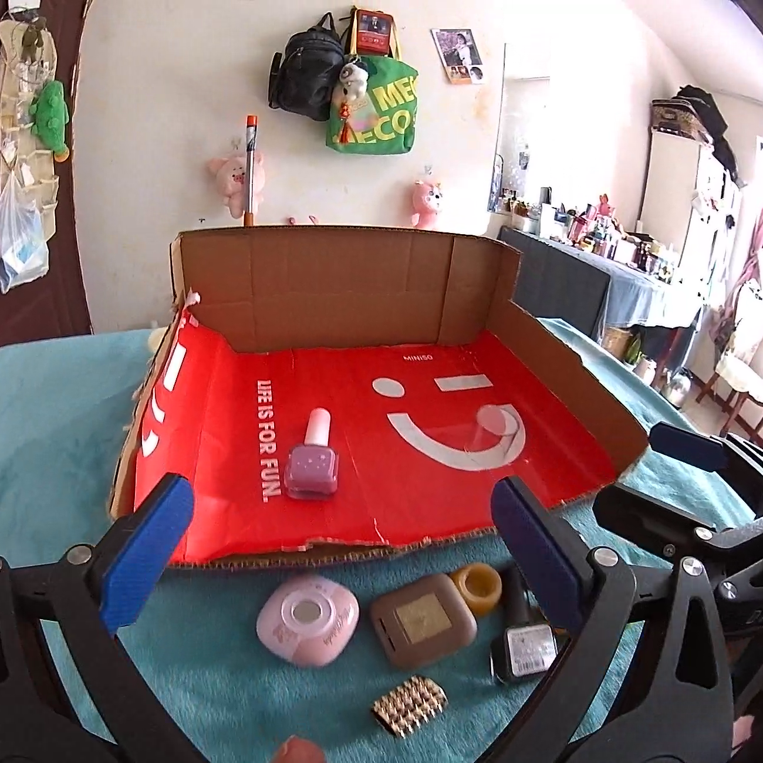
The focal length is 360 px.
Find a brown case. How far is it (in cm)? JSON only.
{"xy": [407, 652], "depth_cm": 14.0}
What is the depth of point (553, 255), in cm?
121.6
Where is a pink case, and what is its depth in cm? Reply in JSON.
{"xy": [306, 624], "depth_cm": 14.5}
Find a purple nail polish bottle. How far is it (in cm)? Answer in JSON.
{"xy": [309, 472], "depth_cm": 23.1}
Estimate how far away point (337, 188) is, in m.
1.272
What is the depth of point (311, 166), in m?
1.203
